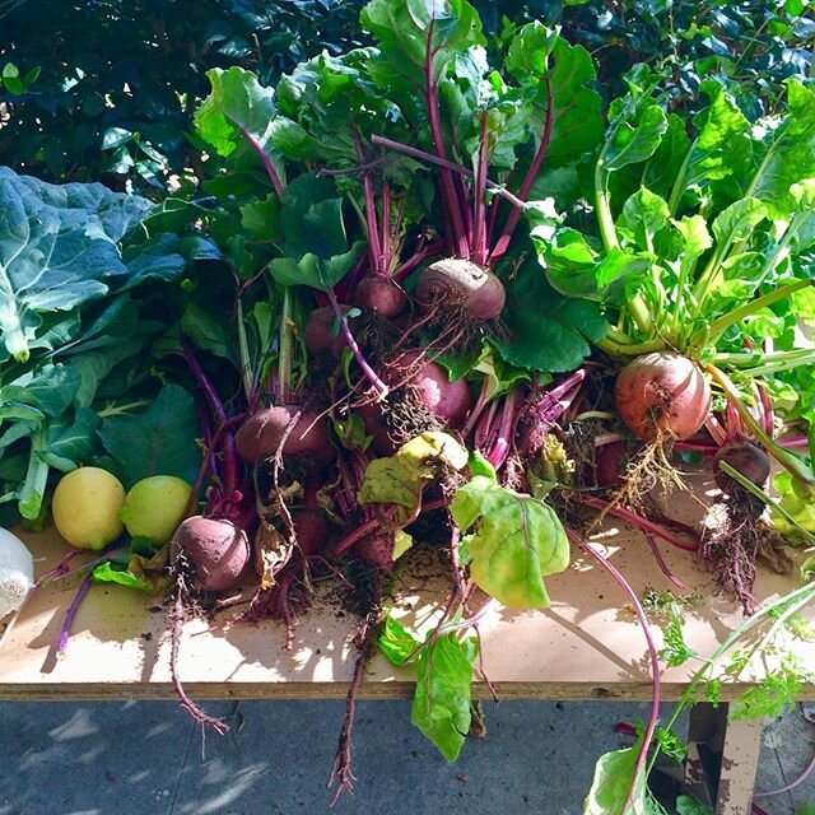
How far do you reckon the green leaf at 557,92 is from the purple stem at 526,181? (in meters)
0.096 meters

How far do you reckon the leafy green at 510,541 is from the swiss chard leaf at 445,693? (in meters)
0.145 meters

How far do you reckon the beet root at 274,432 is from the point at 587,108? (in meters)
0.453 meters

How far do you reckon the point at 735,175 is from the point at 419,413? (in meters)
0.445 meters

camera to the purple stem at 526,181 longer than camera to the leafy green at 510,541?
yes

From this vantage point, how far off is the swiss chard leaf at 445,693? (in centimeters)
100.5 centimeters

